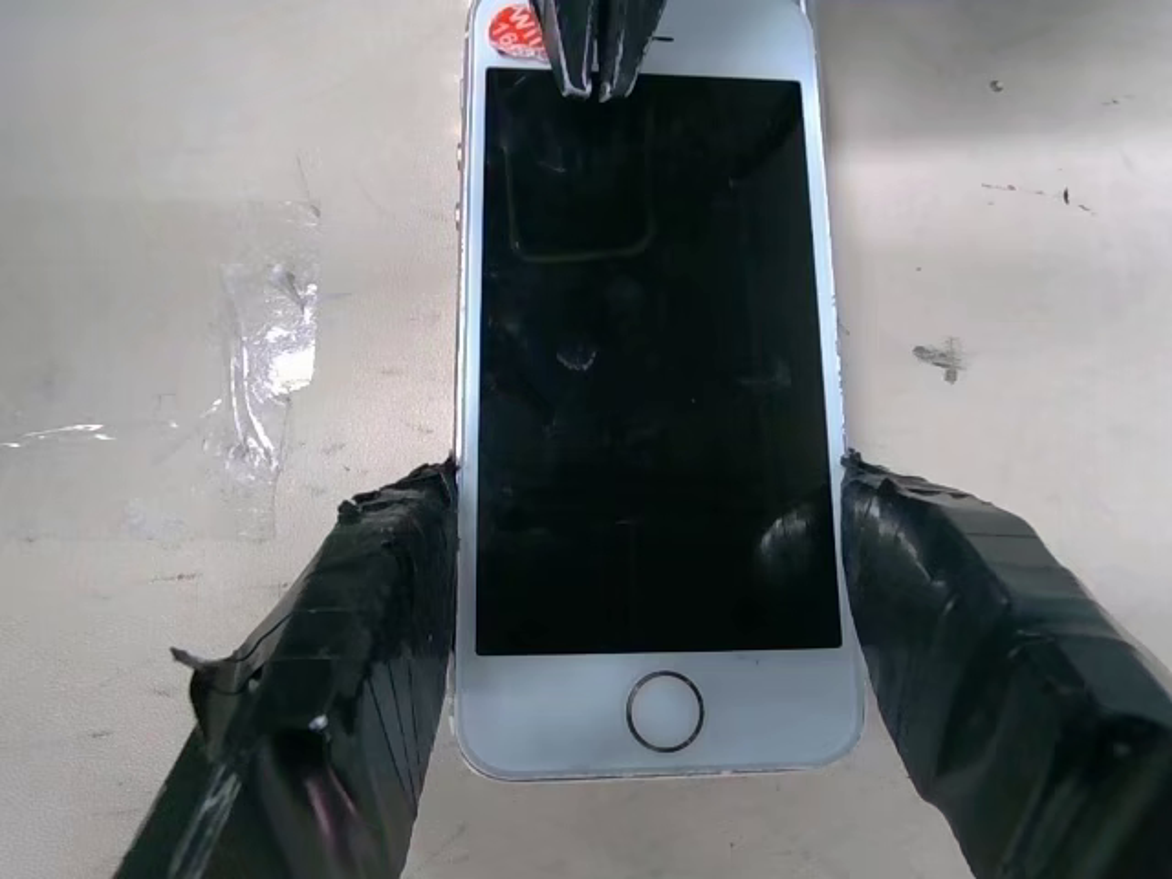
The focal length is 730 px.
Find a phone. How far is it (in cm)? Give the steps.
Pixel: (641, 367)
Opposite edges: (456, 390), (841, 390)
Size in the image = 841 − 456 = 385 px
Real size ≈ 5.5 cm
Depth = focal length × real size / size in the image = 730 × 5.5 / 385 = 10.4 cm
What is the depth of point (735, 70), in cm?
11.1
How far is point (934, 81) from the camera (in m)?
0.128
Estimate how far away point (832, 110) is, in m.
0.125
